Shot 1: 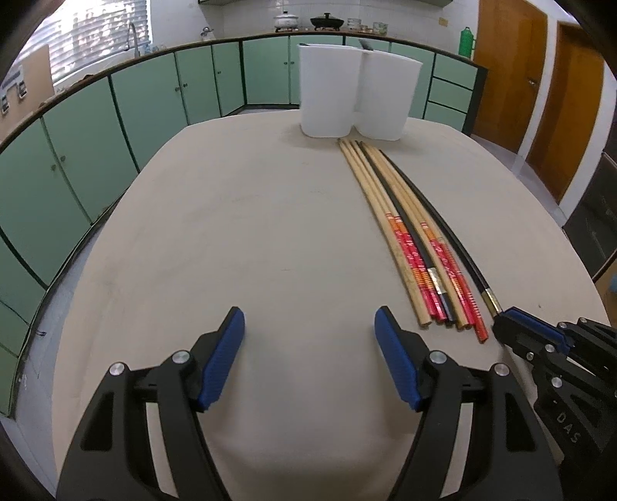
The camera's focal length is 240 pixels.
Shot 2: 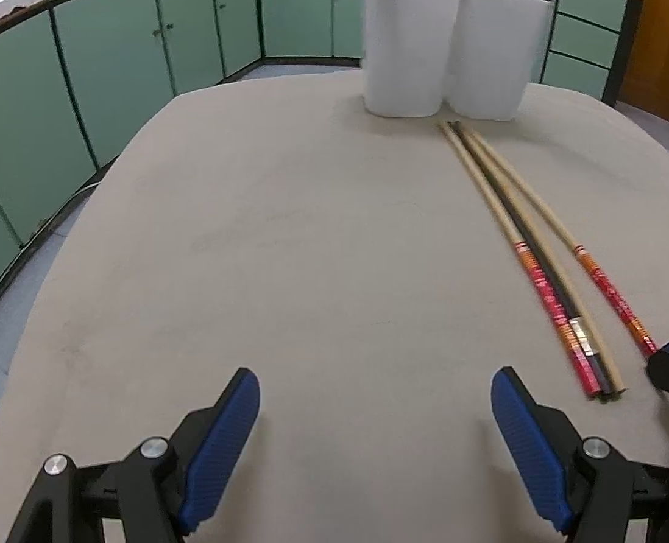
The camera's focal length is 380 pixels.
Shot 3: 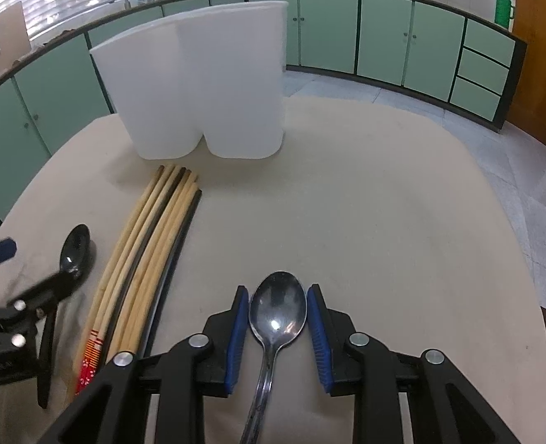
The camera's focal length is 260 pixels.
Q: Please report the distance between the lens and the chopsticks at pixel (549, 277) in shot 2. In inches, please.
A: 6.3 inches
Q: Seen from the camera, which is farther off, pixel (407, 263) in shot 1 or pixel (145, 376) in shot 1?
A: Pixel (407, 263) in shot 1
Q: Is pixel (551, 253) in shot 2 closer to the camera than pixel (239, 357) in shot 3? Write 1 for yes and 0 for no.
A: 0
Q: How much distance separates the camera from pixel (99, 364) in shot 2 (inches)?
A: 5.8 inches
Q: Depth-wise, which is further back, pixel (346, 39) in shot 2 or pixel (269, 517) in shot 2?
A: Pixel (346, 39) in shot 2
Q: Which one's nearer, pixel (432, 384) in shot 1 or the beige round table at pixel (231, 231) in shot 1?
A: Pixel (432, 384) in shot 1
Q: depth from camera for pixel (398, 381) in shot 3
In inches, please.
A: 2.3 inches
